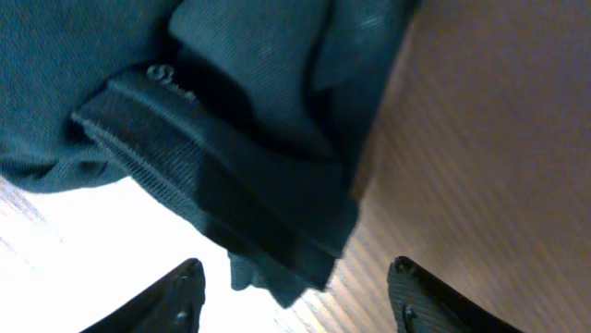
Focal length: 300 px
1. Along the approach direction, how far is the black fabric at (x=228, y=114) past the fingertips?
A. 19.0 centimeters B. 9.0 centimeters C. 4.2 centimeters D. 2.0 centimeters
D. 2.0 centimeters
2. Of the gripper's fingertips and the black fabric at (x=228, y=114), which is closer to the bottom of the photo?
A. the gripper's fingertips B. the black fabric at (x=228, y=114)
A. the gripper's fingertips
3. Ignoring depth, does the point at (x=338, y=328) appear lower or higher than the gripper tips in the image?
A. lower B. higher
A. lower
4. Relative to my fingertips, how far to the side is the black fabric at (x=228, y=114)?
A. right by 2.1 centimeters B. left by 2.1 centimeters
B. left by 2.1 centimeters
